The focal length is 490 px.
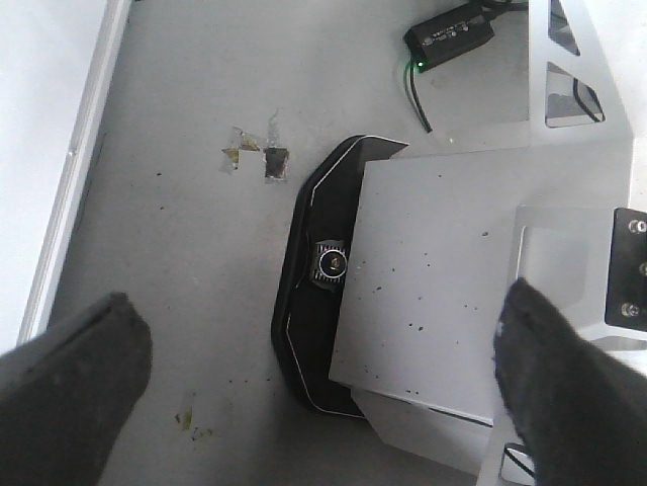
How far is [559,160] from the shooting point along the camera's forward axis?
503 mm

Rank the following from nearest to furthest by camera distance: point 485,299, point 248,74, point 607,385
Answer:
point 607,385, point 485,299, point 248,74

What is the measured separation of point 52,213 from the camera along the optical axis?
0.320 meters

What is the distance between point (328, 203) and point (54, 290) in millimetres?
636

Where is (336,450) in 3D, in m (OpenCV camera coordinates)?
(0.024, 0.467, 1.017)

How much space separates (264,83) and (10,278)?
82.9 cm

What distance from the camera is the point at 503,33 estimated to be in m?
1.189

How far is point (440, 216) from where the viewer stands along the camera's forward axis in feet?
2.156

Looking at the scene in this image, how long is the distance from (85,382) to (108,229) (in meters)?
0.955

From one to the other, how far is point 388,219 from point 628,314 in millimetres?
480

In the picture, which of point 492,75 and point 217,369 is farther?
point 492,75

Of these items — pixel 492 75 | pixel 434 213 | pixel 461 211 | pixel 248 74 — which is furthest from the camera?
pixel 492 75

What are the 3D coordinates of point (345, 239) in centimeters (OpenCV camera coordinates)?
(3.8, 3.4, 89.6)

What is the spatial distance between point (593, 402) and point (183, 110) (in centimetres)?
102.3

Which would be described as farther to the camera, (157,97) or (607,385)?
(157,97)

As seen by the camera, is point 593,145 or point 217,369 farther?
point 217,369

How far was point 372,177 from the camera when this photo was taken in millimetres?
839

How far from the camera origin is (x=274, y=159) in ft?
3.432

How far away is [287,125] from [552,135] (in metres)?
0.646

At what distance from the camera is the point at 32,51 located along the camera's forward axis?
295 mm

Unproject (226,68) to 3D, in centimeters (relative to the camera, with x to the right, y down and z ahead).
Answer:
(-20.5, -31.9, 104.5)

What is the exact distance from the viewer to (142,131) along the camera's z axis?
0.993 metres

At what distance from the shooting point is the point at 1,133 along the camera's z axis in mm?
283
